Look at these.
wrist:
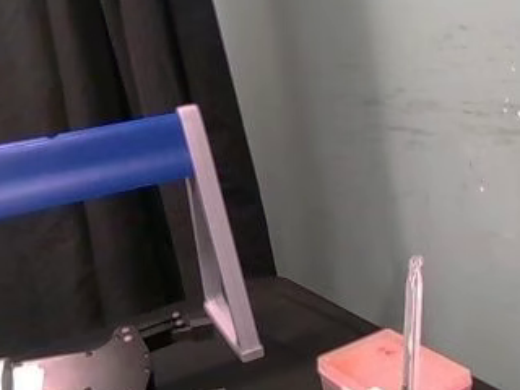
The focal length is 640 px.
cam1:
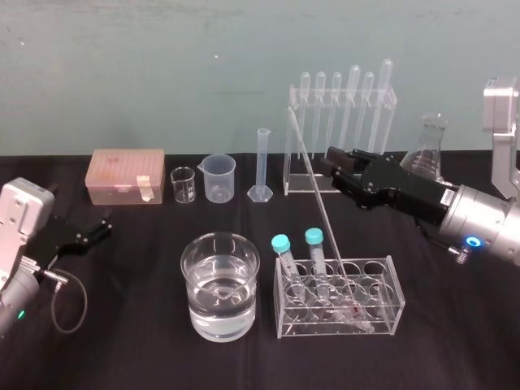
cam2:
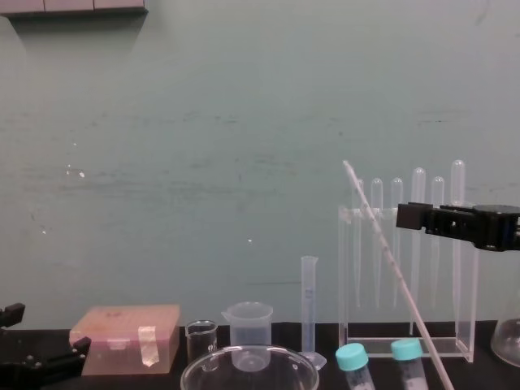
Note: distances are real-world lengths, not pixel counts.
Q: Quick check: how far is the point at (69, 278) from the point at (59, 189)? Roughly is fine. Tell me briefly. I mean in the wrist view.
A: Best guess: 62 cm.
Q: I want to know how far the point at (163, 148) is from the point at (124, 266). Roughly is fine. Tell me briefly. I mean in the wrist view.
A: Estimated: 55 cm.
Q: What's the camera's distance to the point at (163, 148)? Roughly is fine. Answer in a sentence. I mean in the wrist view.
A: That's 69 cm.
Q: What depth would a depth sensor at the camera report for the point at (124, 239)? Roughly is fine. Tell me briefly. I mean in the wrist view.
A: Somewhere near 119 cm.
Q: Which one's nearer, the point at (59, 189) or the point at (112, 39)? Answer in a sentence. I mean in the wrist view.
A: The closer one is the point at (59, 189).
